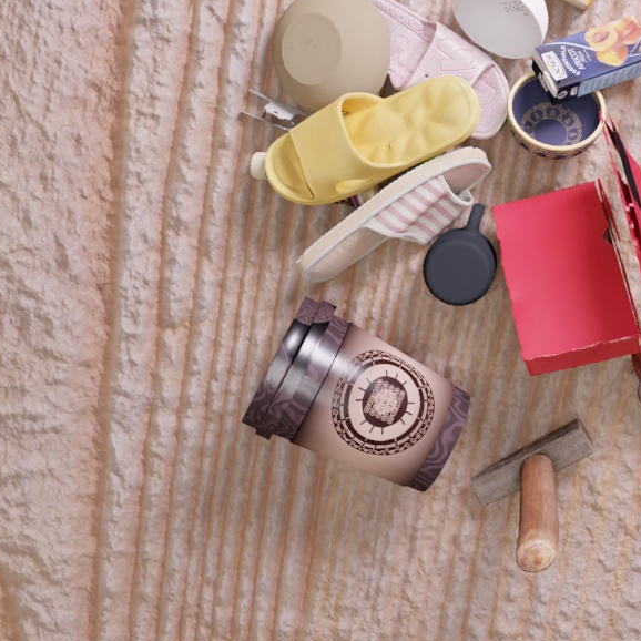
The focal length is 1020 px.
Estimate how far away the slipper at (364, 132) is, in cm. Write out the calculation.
Edge pixels: (269, 184), (470, 87)
Physical span across the view ≈ 25.0 cm
Apparent span = √((470 - 269)² + (184 - 87)²) = 223 px
Distance = focal length × physical span / apparent span = 1020 × 25.0 / 223 = 114.3 cm
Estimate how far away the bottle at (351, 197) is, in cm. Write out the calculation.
Edge pixels: (248, 168), (362, 200)
Physical span across the view ≈ 14.2 cm
Apparent span = √((362 - 248)² + (200 - 168)²) = 118 px
Distance = focal length × physical span / apparent span = 1020 × 14.2 / 118 = 122.7 cm
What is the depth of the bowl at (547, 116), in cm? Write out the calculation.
Edge pixels: (507, 115), (606, 115)
Physical span across the view ≈ 11.5 cm
Apparent span = 606 - 507 = 99 px
Distance = focal length × physical span / apparent span = 1020 × 11.5 / 99 = 118.5 cm
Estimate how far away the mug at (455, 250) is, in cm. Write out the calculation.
Edge pixels: (474, 204), (473, 302)
Physical span across the view ≈ 11.6 cm
Apparent span = √((474 - 473)² + (302 - 204)²) = 98 px
Distance = focal length × physical span / apparent span = 1020 × 11.6 / 98 = 120.7 cm
